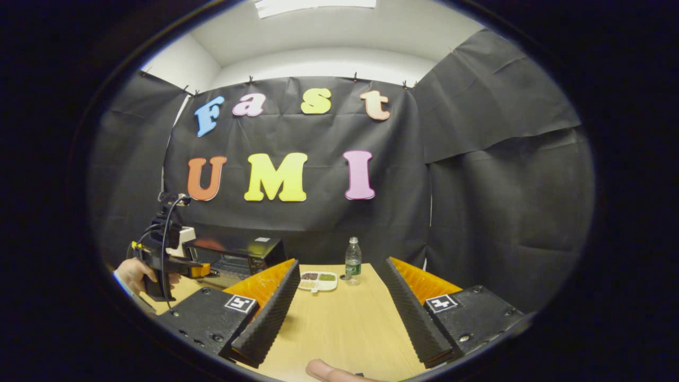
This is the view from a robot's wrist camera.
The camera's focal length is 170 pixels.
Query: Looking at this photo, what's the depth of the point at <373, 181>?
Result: 36.8 in.
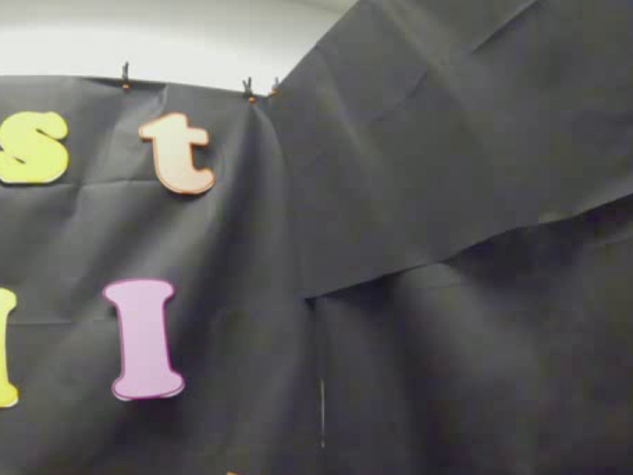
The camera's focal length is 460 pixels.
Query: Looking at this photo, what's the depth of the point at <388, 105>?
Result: 37.5 in.
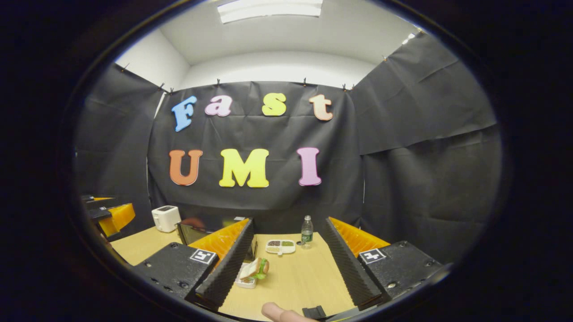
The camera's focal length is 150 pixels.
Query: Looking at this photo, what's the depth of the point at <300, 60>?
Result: 54.4 in.
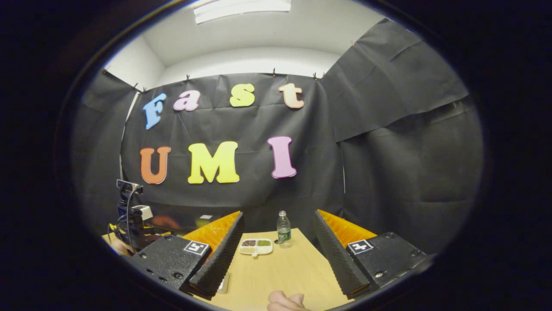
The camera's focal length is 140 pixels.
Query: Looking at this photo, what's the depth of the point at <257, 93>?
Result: 38.4 in.
